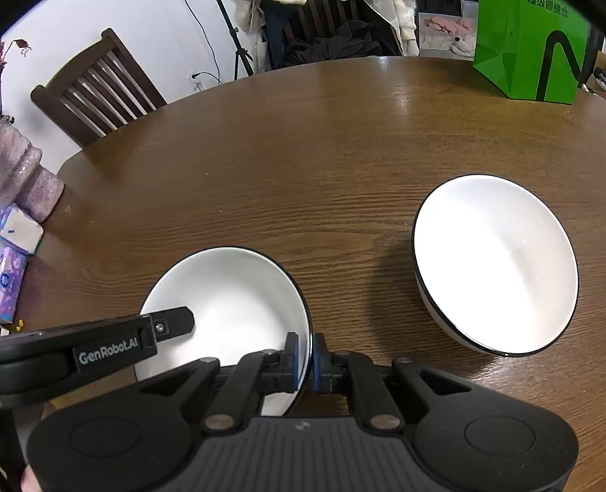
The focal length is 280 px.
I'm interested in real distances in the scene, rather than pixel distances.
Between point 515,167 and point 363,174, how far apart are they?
6.52 inches

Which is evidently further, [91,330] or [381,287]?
[381,287]

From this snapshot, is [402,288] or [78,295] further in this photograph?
[78,295]

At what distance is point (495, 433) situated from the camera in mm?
42

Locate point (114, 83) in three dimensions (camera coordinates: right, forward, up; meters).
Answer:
(-0.624, 0.606, 0.623)

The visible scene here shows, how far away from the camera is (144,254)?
0.263 metres

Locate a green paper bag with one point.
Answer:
(530,49)

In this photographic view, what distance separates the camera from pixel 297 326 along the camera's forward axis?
140 millimetres

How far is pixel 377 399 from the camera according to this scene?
64 millimetres

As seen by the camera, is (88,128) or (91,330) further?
(88,128)

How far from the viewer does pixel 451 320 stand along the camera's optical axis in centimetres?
12.1

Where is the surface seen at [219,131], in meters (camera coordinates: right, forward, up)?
(-0.111, 0.324, 0.185)

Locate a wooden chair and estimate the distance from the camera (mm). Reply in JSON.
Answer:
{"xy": [99, 87], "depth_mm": 550}

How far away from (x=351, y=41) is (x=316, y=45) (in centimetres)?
12.9

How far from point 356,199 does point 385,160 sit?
5.6cm

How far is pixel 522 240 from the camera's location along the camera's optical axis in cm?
14.9

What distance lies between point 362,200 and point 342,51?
91.6 centimetres

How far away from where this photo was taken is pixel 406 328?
181mm

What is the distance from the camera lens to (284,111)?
1.020 ft
